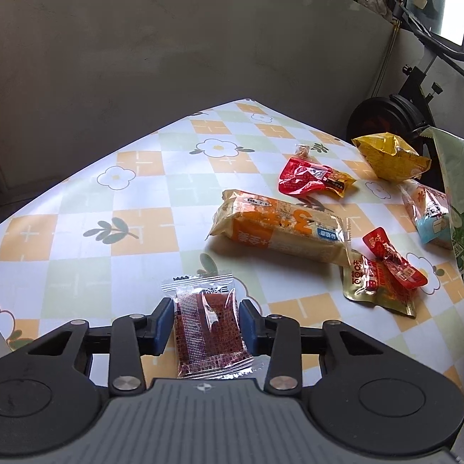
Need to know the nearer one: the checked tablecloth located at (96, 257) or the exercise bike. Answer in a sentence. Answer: In the depth comparison of the checked tablecloth and the exercise bike, the closer one is the checked tablecloth.
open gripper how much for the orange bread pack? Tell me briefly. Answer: The width of the orange bread pack is 43 millimeters.
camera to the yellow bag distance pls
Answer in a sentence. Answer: From where the picture was taken, the yellow bag is about 304 millimeters away.
